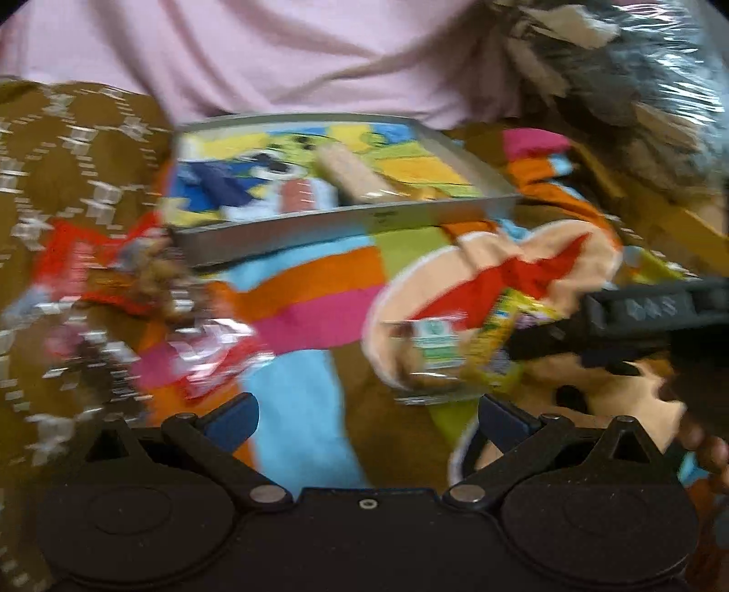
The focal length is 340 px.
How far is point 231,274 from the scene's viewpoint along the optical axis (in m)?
0.261

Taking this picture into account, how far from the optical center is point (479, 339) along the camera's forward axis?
26.9 cm

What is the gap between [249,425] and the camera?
12.3 centimetres

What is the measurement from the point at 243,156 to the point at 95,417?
12.94 inches

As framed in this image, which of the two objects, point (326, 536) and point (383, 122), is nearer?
point (326, 536)

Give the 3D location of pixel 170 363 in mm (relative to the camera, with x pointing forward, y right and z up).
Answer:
(185, -123, -31)

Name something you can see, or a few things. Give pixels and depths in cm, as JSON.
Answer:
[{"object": "colourful blanket", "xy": [310, 283], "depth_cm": 25.3}]

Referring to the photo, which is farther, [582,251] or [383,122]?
[383,122]

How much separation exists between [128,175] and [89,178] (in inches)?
1.53

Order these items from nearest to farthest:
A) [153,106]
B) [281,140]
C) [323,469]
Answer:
1. [323,469]
2. [153,106]
3. [281,140]

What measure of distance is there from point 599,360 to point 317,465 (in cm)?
16.0

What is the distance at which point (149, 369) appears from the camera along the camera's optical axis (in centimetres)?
18.3

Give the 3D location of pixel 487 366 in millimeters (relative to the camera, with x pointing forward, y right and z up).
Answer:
(253, 92, -41)

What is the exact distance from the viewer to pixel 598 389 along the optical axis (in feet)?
0.737

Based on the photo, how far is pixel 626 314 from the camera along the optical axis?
0.388 feet

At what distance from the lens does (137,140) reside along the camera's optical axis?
237 millimetres

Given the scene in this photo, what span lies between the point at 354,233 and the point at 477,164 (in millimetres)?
225

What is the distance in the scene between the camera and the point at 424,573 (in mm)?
41
